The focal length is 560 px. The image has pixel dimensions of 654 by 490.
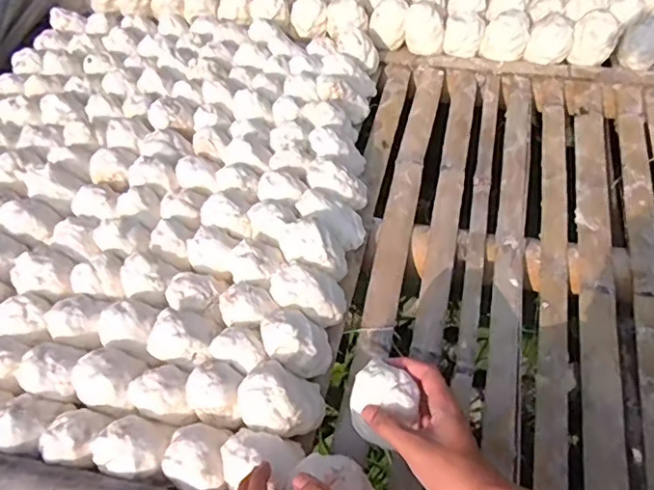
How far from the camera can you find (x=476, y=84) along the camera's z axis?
3.478 feet

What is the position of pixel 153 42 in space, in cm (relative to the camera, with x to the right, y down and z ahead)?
(-32.4, -37.9, 105.1)

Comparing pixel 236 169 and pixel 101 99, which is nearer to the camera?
pixel 236 169

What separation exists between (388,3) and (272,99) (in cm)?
32.8

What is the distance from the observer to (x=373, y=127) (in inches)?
39.71

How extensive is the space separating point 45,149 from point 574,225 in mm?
810

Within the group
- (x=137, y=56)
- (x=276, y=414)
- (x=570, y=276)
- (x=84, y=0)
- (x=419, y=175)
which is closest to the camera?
(x=276, y=414)

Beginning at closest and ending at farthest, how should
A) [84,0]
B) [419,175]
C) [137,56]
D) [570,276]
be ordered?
[570,276] → [419,175] → [137,56] → [84,0]

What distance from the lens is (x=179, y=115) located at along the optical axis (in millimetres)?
905

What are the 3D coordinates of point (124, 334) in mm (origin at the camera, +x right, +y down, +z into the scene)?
(-238, 105, 660)

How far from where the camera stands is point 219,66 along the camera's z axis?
39.63 inches

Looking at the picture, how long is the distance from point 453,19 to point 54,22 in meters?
0.781

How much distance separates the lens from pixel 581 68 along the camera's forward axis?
1.052m

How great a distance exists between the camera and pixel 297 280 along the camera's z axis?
0.695 m

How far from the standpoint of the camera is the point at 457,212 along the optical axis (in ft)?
2.858

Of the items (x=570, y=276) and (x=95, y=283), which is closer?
(x=95, y=283)

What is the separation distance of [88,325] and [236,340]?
18.8cm

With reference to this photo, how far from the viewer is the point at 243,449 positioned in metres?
0.556

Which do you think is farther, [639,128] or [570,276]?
[639,128]

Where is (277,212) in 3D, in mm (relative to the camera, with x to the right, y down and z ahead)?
(-68, -44, 763)

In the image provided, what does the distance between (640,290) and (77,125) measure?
863 mm

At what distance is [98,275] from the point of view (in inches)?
28.14

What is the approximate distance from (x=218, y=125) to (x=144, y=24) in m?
0.355
